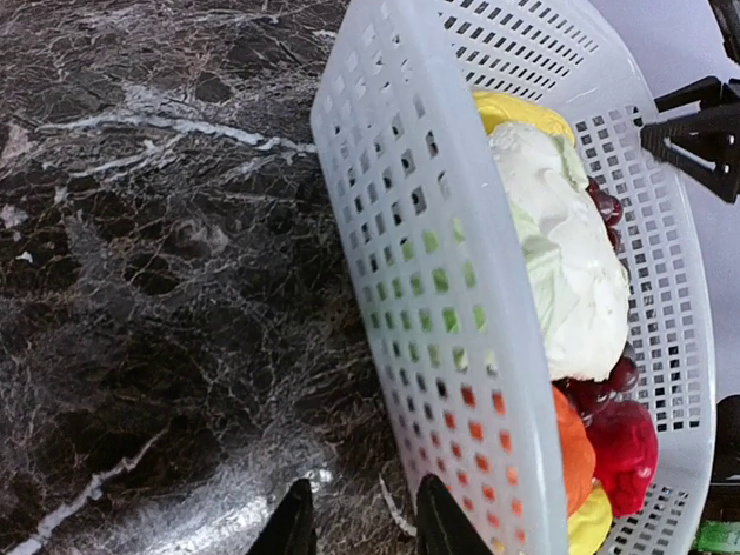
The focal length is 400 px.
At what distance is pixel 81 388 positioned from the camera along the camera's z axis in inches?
4.24

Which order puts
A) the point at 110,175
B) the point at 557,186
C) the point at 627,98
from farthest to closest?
the point at 627,98 → the point at 557,186 → the point at 110,175

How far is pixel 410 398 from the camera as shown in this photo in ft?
0.49

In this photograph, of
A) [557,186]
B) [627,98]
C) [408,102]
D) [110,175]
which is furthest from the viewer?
[627,98]

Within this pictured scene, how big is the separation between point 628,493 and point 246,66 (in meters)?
0.30

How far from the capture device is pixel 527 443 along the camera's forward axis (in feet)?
0.29

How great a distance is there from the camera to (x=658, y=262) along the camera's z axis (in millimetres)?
244

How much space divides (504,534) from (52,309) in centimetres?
16.5

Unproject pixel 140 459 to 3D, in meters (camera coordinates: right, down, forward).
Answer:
(-0.079, 0.063, 0.115)

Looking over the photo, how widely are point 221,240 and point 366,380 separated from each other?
0.09 metres

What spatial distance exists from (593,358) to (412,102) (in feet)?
0.40

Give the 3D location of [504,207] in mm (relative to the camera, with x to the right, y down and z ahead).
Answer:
(32, -16, 91)

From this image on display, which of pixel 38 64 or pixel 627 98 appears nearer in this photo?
pixel 38 64

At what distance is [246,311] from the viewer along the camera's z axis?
14.8 cm

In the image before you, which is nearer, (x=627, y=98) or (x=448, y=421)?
(x=448, y=421)

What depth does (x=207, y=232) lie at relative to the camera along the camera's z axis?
14.4 cm

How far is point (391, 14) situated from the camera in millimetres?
97

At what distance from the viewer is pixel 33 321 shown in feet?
0.33

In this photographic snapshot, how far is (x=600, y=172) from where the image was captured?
0.26m

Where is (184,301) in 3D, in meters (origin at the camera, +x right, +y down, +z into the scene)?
(-0.067, 0.009, 0.135)

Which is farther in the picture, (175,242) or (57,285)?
(175,242)

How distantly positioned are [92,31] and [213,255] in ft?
0.38

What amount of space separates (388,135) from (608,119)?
0.22 metres
